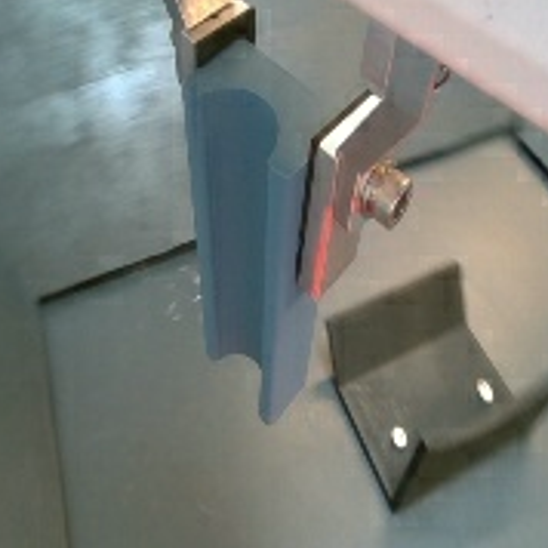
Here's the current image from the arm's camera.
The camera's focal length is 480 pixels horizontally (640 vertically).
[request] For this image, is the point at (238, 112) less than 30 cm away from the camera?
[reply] Yes.
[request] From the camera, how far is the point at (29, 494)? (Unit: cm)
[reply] 28.7
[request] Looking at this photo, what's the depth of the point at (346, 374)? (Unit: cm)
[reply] 36.5
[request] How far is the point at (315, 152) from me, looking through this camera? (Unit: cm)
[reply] 11.3
